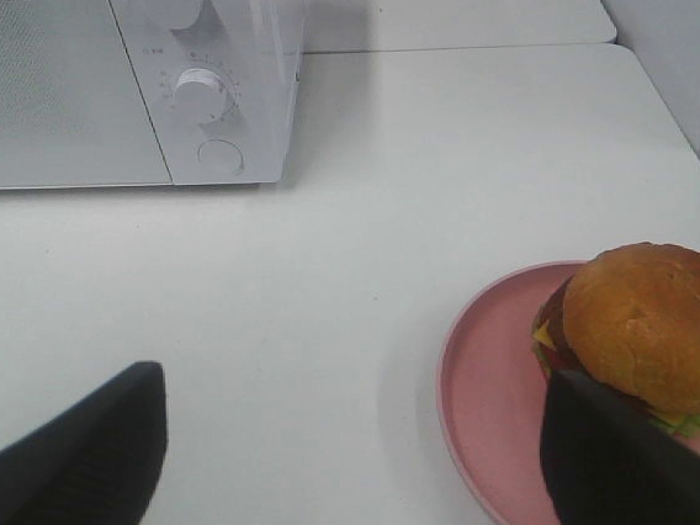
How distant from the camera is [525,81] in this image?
2.076 ft

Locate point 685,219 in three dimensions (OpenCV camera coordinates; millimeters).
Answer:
(265, -34, 485)

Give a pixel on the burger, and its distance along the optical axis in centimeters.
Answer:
[658, 324], 30.6 centimeters

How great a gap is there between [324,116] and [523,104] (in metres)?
0.197

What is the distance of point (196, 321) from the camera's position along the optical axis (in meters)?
0.445

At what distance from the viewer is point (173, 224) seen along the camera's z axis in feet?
1.693

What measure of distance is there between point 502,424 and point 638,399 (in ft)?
0.271

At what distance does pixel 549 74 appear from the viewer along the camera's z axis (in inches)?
25.16

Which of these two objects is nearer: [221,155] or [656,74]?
[221,155]

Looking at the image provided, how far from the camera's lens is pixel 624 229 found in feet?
1.579

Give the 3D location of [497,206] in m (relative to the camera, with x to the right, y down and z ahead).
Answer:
(0.122, -0.047, 0.508)

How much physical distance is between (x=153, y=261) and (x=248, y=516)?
0.725ft

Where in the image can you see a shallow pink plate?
(489, 383)

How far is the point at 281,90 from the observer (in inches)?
20.53

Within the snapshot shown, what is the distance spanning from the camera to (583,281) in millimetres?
347

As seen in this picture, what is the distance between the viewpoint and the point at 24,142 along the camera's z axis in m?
0.497

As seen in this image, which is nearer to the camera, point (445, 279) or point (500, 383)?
point (500, 383)

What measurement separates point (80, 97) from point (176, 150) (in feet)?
0.256

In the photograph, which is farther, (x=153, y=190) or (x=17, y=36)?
(x=153, y=190)
